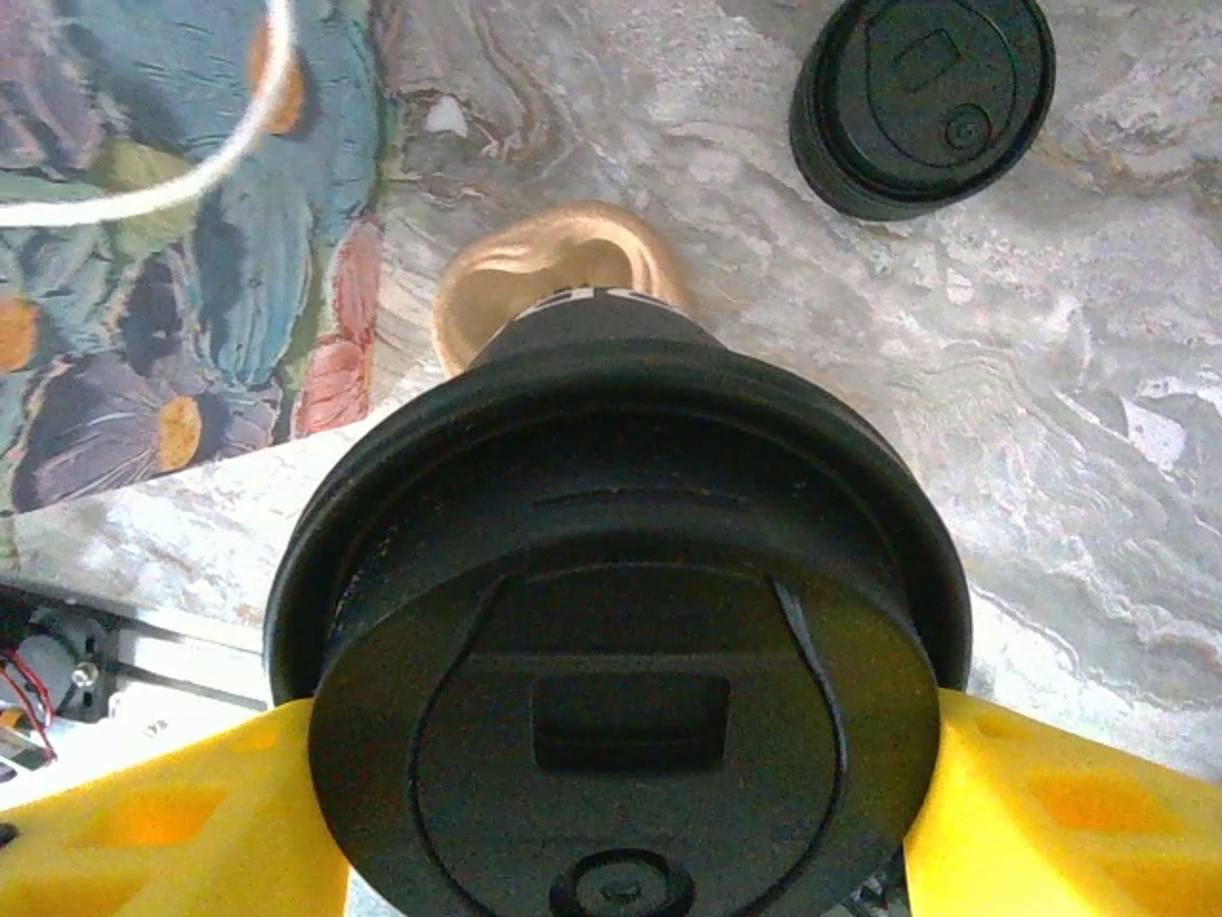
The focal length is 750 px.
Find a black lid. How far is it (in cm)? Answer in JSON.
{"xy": [623, 688], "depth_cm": 7.7}
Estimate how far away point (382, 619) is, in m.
0.07
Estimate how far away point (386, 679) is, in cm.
7.4
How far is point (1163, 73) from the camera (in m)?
0.31
